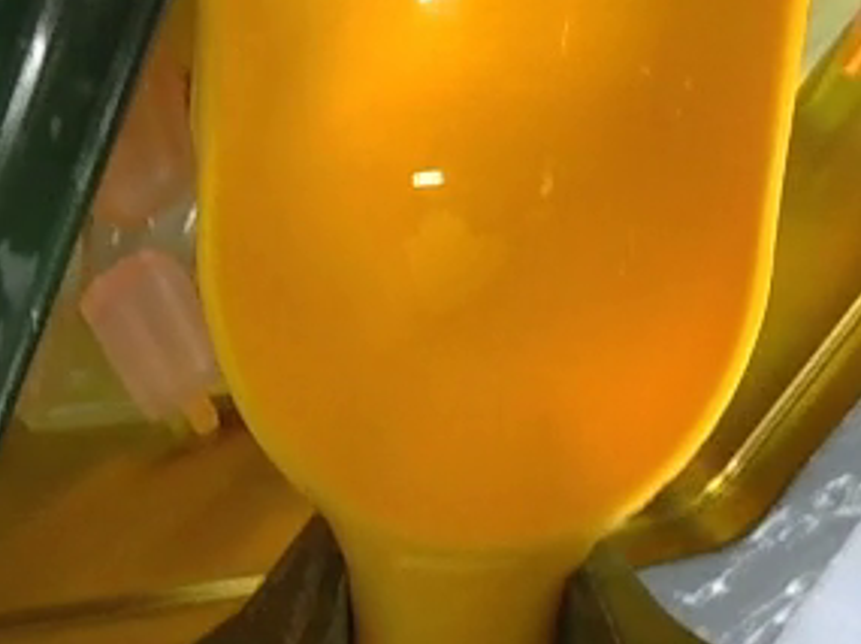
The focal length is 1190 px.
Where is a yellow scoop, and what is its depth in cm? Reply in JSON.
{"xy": [506, 25], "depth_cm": 11.1}
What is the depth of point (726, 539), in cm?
23.7
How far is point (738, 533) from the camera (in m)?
0.237
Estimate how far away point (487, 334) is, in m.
0.113
